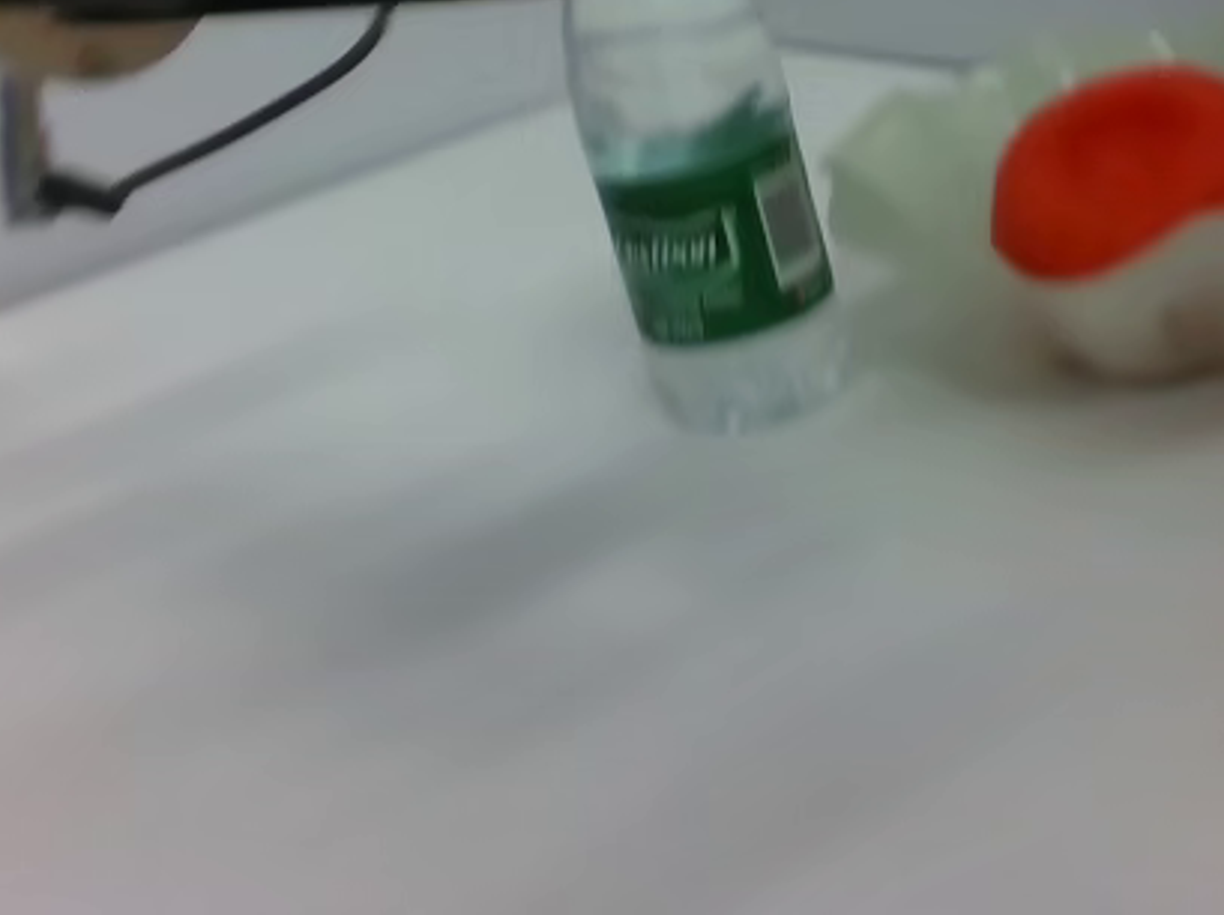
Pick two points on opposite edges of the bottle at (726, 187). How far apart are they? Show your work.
Physical span ~ 5.6 cm
Edges: (607, 217), (802, 169)
Span in pixels = sqrt((802 - 607)**2 + (217 - 169)**2) = 201 px
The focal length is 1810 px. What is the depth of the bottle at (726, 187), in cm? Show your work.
Depth = focal length * physical span / span in pixels = 1810 * 5.6 / 201 = 50.4 cm
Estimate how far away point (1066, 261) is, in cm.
48.3
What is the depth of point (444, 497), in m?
0.53
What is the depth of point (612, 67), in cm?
49.3
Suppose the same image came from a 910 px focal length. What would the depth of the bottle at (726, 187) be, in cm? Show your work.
Depth = focal length * physical span / span in pixels = 910 * 5.6 / 201 = 25.4 cm
